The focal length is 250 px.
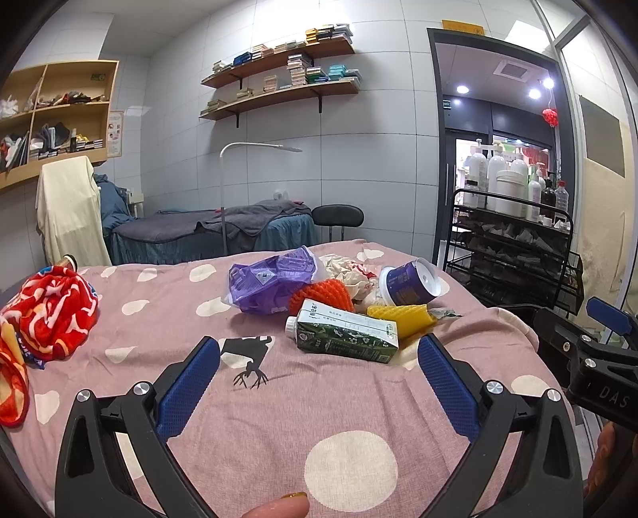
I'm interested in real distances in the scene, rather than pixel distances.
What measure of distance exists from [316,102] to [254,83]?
0.568 m

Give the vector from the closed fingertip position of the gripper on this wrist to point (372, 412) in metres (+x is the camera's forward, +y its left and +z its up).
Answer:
(0.046, -0.044, -0.087)

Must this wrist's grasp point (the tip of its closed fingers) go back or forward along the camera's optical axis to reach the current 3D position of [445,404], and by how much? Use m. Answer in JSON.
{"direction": "back", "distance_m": 0.054}

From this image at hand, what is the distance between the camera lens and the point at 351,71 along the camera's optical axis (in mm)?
1067

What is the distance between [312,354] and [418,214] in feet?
4.276

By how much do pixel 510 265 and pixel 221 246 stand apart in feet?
3.734

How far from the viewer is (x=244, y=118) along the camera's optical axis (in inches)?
60.50

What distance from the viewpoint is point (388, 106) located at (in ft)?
3.888

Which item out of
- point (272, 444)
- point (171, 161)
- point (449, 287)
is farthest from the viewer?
point (171, 161)

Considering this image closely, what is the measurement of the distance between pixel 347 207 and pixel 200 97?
1698 millimetres

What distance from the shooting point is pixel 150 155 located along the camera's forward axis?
6.703 feet

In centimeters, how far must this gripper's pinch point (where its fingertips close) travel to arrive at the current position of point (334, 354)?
16.0

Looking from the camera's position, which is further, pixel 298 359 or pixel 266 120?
pixel 266 120

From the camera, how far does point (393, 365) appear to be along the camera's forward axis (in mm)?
264

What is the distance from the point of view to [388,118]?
121.5 cm

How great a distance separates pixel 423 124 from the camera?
3.764 ft

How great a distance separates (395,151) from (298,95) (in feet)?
2.339

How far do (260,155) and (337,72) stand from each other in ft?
2.645

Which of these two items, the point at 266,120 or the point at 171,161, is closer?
the point at 266,120

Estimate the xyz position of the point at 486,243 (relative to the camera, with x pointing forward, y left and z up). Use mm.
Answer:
(722, -591, 84)

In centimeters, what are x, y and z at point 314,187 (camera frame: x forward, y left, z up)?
(153.2, 3.7, 52.2)

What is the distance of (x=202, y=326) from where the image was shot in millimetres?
339

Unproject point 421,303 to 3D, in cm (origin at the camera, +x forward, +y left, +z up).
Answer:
(32.0, -14.2, -5.0)

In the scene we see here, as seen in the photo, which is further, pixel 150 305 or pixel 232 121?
pixel 232 121

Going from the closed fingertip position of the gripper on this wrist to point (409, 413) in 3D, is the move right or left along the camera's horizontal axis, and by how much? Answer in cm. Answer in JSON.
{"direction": "right", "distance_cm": 7.5}

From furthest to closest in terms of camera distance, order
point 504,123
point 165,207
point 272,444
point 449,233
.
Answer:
point 504,123
point 165,207
point 449,233
point 272,444

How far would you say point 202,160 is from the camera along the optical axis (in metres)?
1.796
